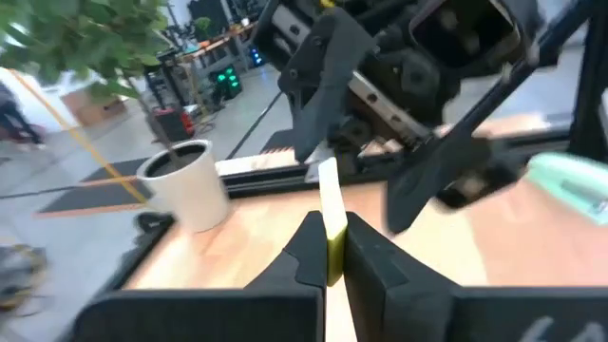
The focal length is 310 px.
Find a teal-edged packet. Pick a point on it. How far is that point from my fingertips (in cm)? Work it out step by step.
Where the fingertips would meet: at (335, 228), depth ≈ 11.0 cm
Teal-edged packet: at (571, 176), depth ≈ 39.2 cm
Ahead = object depth - fingertip depth = 39.2 - 11.0 = 28.2 cm
Right of the fingertips ≈ 33.2 cm
Down from the fingertips ≈ -1.7 cm
Total distance = √(ahead² + right² + down²) = √(28.2² + 33.2² + (-1.7)²) = 43.6 cm
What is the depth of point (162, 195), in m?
0.53
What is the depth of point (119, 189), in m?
3.36
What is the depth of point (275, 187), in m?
0.62
